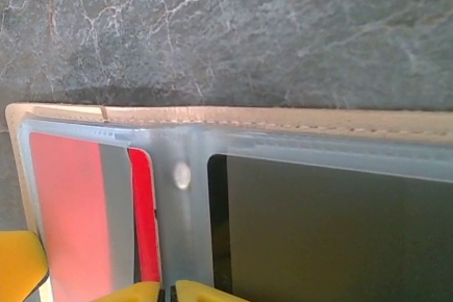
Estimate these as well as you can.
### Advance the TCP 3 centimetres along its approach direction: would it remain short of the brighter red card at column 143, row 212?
no

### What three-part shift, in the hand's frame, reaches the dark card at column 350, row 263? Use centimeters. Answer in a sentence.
For the tool tip to get to the dark card at column 350, row 263, move it 3.0 centimetres right, 2.5 centimetres up and 1.7 centimetres back.

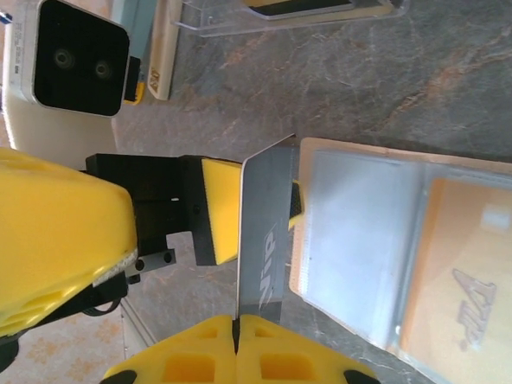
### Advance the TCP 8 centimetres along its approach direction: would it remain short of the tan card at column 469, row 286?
no

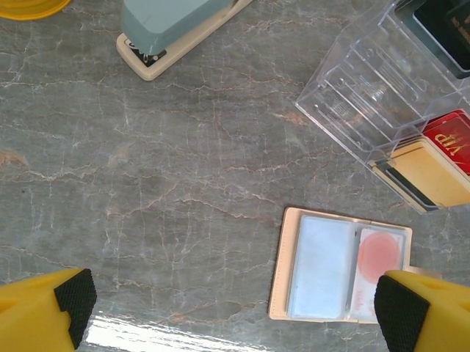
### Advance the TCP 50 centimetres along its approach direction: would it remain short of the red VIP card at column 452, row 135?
no

